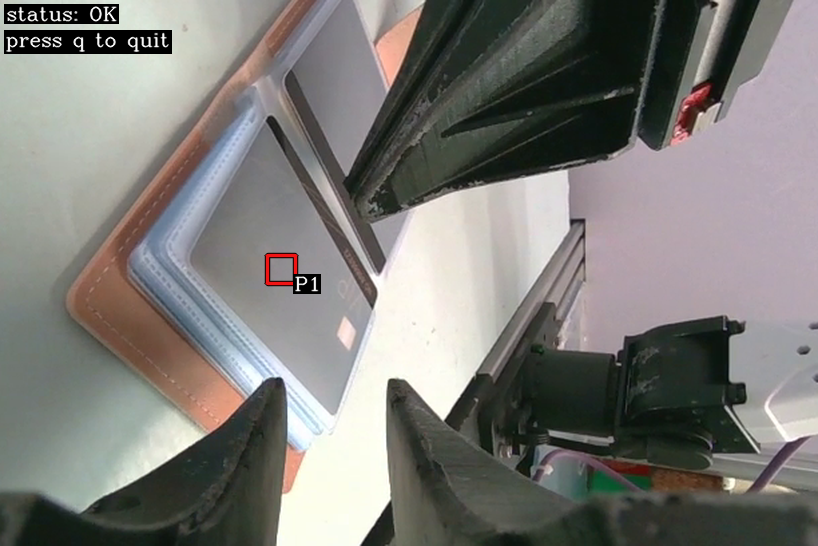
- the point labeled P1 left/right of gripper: Left
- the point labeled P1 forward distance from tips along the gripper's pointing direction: 0.040 meters
